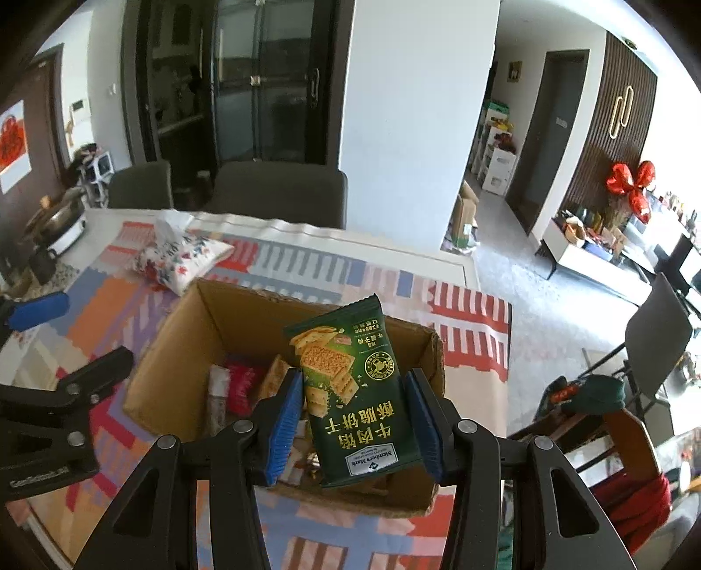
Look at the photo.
Distance, the cardboard box at (217, 319) to the green cracker packet at (359, 416) in m? -> Around 0.217 m.
Next: the cardboard box at (217, 319) or the green cracker packet, which is closer to the camera? -> The green cracker packet.
Looking at the picture, what's the actual width of the green cracker packet in m? -> Around 0.041 m.
